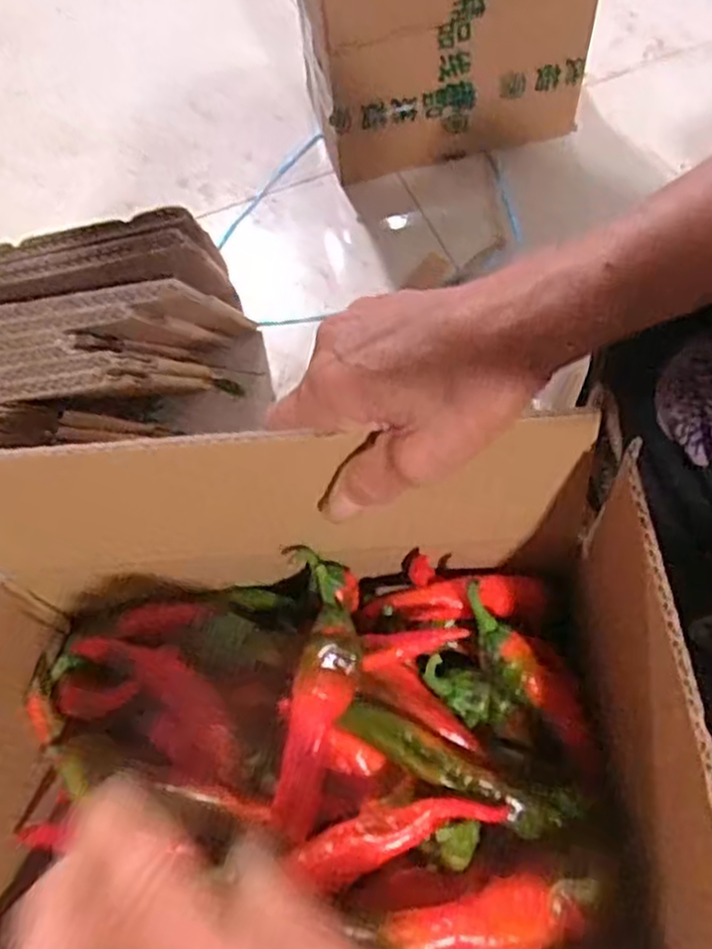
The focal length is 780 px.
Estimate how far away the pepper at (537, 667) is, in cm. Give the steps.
Edge pixels: (470, 581), (593, 770)
Real size ~ 10.4 cm
Apparent size = sqrt((593 - 470)**2 + (770 - 581)**2) = 225 px
Distance from the camera = focal length * real size / apparent size = 780 * 10.4 / 225 = 36.1 cm
